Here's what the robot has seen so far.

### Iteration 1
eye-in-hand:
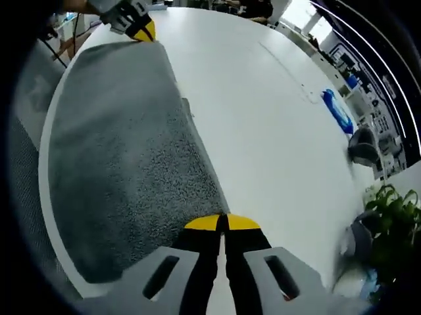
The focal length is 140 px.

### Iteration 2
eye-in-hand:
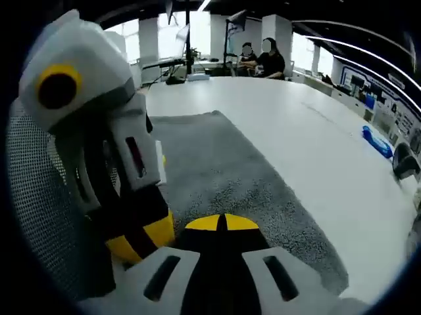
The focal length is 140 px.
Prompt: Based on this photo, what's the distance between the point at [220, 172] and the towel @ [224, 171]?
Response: Estimated: 0.4 cm.

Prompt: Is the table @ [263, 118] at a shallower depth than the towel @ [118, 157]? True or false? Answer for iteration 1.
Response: False

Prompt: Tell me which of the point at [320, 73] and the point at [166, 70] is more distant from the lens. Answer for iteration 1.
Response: It's the point at [320, 73].

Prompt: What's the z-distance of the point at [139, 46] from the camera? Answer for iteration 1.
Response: Close to 16.3 cm.

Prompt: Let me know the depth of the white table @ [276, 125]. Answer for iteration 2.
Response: About 27.6 cm from the camera.

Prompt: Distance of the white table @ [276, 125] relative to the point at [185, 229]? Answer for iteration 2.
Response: Straight line: 26.9 cm.

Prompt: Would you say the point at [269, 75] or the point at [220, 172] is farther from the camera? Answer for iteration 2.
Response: It would be the point at [269, 75].

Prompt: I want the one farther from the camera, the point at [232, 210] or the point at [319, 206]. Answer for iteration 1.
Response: The point at [319, 206] is further.

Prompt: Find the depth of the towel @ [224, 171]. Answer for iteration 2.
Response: Around 17.1 cm.

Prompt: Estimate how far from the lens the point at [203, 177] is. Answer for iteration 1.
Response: Maybe 12.5 cm.

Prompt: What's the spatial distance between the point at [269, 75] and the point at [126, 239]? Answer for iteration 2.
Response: 236.0 cm or so.

